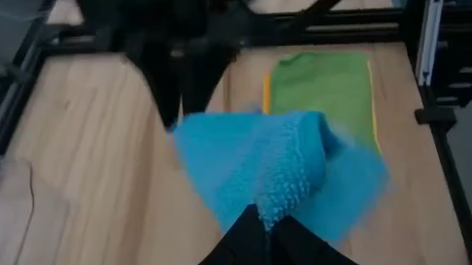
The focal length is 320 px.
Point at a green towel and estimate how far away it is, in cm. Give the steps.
Location: (320, 82)
Opposite edges: (269, 101), (372, 101)
Span in the image = 372 - 269 = 103 px
True span ~ 17.1 cm
Depth = focal length * true span / span in the image = 320 * 17.1 / 103 = 53.1 cm
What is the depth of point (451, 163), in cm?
46.9
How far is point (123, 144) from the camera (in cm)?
53.6
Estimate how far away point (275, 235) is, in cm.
8.3
